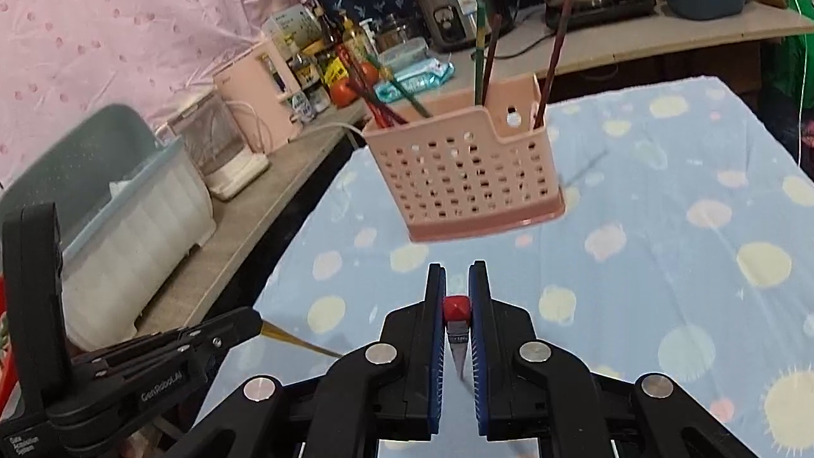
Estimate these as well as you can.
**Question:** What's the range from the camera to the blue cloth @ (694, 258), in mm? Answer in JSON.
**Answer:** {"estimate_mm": 300}

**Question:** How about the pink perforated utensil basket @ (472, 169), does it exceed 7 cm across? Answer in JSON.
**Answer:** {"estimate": true}

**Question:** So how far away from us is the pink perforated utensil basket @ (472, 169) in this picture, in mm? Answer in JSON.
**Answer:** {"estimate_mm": 399}

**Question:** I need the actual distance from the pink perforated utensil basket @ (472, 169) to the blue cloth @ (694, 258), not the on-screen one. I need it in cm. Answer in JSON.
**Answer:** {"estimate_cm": 23.4}

